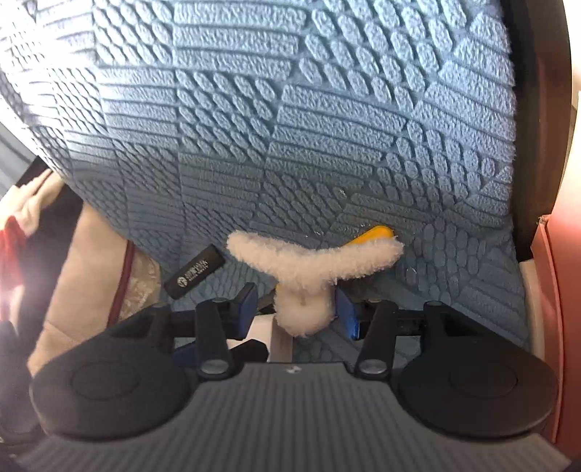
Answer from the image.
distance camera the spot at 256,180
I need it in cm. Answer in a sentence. The scene depth at the spot at 256,180 is 17.6cm.
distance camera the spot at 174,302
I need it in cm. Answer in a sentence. The scene depth at the spot at 174,302 is 27.3cm.
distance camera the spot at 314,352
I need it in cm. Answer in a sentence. The scene depth at the spot at 314,352 is 17.0cm.
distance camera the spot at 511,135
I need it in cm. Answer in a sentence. The scene depth at the spot at 511,135 is 9.2cm.
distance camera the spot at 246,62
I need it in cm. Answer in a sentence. The scene depth at the spot at 246,62 is 10.7cm.
